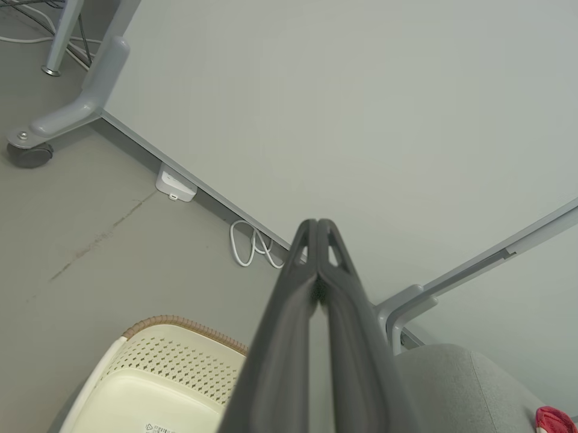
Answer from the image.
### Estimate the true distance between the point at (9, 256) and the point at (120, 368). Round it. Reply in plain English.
Taking depth into account, the point at (9, 256) and the point at (120, 368) are 25 centimetres apart.

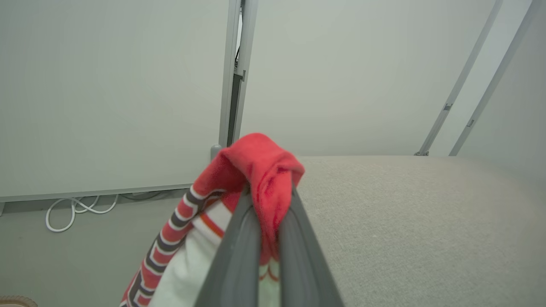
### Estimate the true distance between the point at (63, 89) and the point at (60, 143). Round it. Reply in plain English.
Taking depth into account, the point at (63, 89) and the point at (60, 143) are 16 centimetres apart.

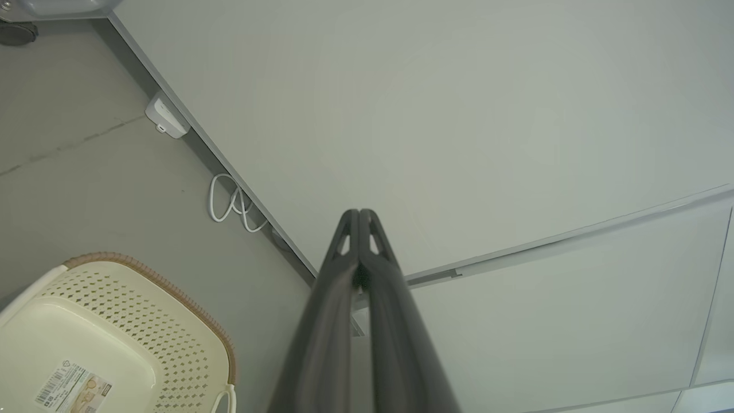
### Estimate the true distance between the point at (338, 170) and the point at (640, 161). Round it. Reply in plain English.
Taking depth into account, the point at (338, 170) and the point at (640, 161) are 74 centimetres apart.

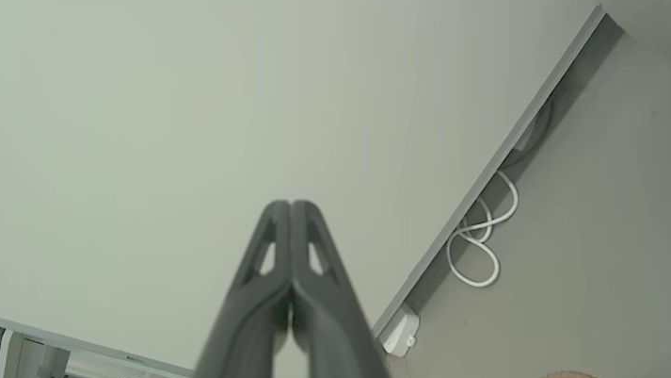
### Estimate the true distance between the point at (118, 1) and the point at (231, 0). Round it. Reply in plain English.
Taking depth into account, the point at (118, 1) and the point at (231, 0) are 15 centimetres apart.

